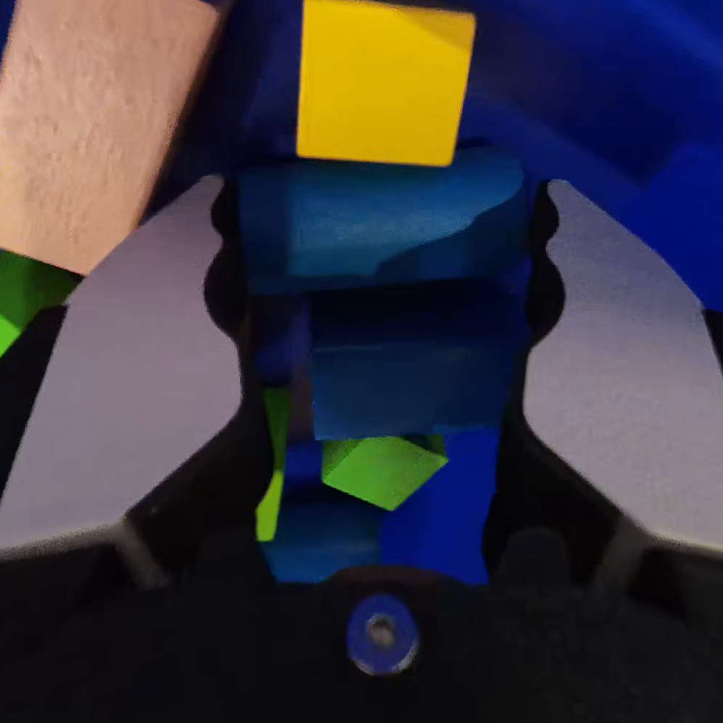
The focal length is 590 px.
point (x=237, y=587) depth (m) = 0.059
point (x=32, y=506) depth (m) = 0.069
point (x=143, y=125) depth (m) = 0.101
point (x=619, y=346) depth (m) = 0.083
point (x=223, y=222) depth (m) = 0.111
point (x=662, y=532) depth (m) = 0.065
